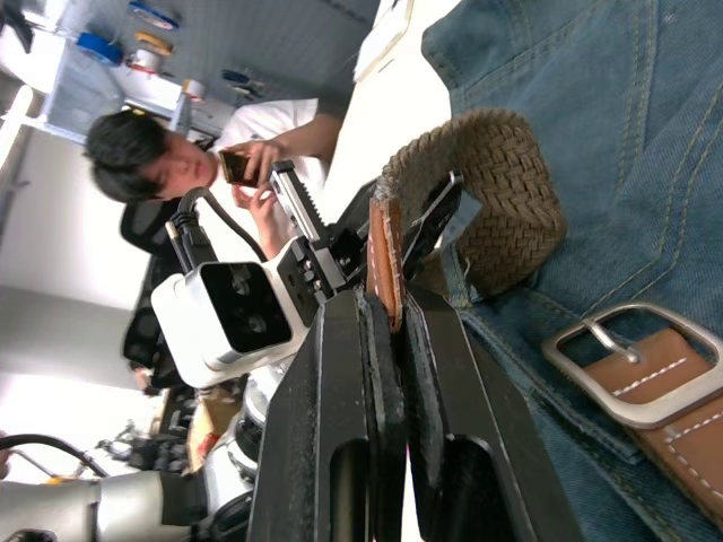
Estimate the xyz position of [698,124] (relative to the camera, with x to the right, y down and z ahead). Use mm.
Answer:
(133, -56, 170)

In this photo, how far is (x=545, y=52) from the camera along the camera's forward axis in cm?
28.4

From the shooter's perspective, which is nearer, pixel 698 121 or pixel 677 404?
pixel 677 404

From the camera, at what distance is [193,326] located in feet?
0.552

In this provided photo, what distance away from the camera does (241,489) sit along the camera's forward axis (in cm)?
30.5

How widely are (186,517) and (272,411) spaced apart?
290 millimetres

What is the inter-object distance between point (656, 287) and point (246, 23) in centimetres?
94.0

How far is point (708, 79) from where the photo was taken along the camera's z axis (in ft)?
0.565

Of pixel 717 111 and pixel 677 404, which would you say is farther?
pixel 717 111

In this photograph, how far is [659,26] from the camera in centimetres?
20.5

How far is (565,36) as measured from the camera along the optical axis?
0.268m

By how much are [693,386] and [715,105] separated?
4.44 inches

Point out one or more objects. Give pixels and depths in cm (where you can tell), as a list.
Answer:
- person (214,164)
- small silver rectangular buckle (632,377): 14.0 cm

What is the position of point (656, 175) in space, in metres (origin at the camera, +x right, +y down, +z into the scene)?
(0.124, -0.038, 0.182)

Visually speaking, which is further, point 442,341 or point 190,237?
point 190,237

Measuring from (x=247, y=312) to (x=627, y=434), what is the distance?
14.2cm

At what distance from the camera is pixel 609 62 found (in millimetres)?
229

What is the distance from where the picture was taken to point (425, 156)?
11.2cm
